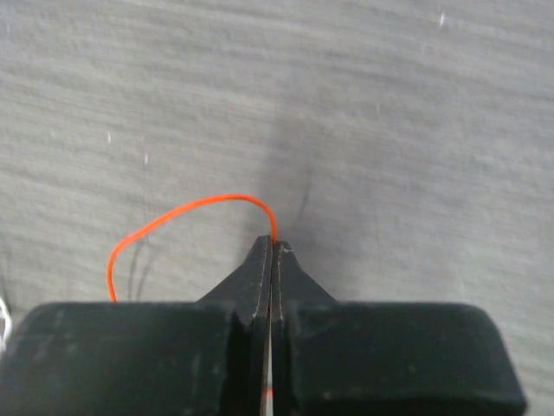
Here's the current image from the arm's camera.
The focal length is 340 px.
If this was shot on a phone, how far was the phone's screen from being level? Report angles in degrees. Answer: 5
